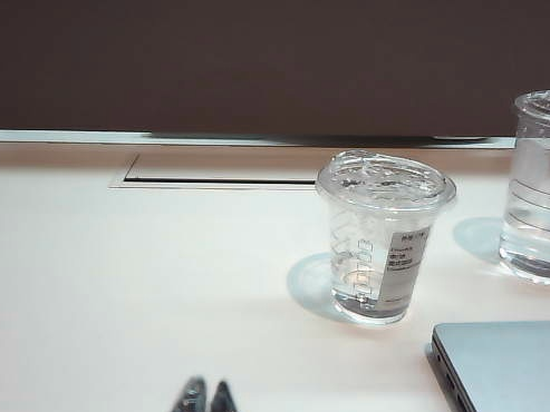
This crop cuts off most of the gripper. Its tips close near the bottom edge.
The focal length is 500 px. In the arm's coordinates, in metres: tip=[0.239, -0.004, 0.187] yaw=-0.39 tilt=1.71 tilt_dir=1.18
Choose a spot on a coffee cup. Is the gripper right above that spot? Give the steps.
Coffee cup: pixel (385, 235)
Where the gripper would land: below the image
Offset right in the image ≈ 0.093 m
Offset up in the image ≈ 0.233 m
Image right, in the arm's axes = (cos(yaw), sin(yaw)) = (cos(-0.39), sin(-0.39)) = (0.925, -0.380)
Image up, in the arm's axes = (-sin(yaw), cos(yaw)) = (0.380, 0.925)
Move = offset right * image right + offset up * image up = 0.093 * (0.925, -0.380) + 0.233 * (0.380, 0.925) = (0.175, 0.180) m
New position = tip + move = (0.239, -0.004) + (0.175, 0.180) = (0.414, 0.176) m
Distance to move = sqrt(0.175^2 + 0.180^2) = 0.251 m
Lined up (within 0.02 m)? 0.251 >= 0.02, so no
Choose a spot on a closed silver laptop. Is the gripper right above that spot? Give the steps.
Closed silver laptop: pixel (534, 380)
Where the gripper would land: below the image
Offset right in the image ≈ 0.172 m
Offset up in the image ≈ 0.169 m
Image right, in the arm's axes = (cos(yaw), sin(yaw)) = (cos(-0.39), sin(-0.39)) = (0.925, -0.380)
Image up, in the arm's axes = (-sin(yaw), cos(yaw)) = (0.380, 0.925)
Move = offset right * image right + offset up * image up = 0.172 * (0.925, -0.380) + 0.169 * (0.380, 0.925) = (0.223, 0.091) m
New position = tip + move = (0.239, -0.004) + (0.223, 0.091) = (0.462, 0.087) m
Distance to move = sqrt(0.223^2 + 0.091^2) = 0.241 m
Lined up (within 0.02 m)? 0.241 >= 0.02, so no
